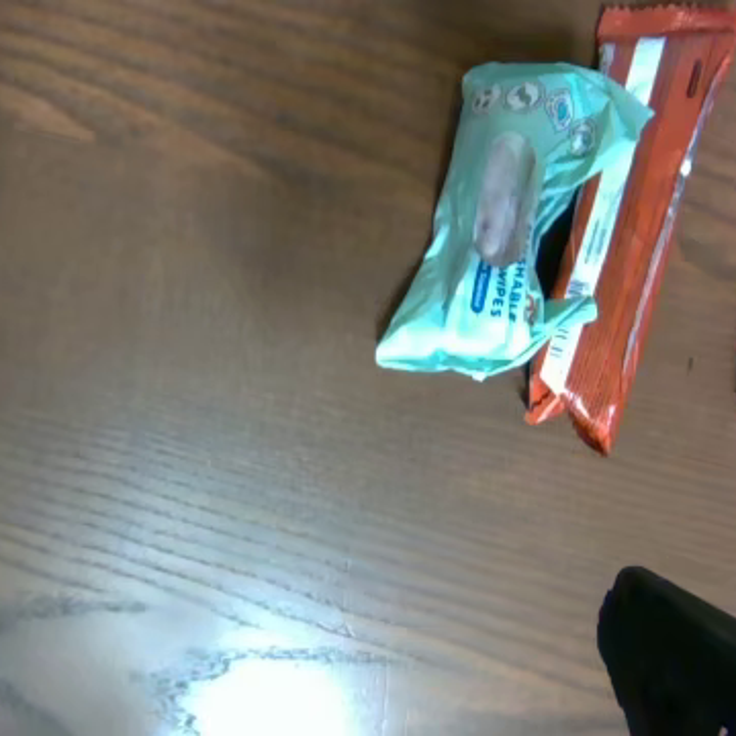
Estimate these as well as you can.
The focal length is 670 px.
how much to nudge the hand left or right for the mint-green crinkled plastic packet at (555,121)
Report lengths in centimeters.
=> 9.2 centimeters to the right
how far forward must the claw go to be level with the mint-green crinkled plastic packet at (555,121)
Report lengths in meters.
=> 0.165 meters
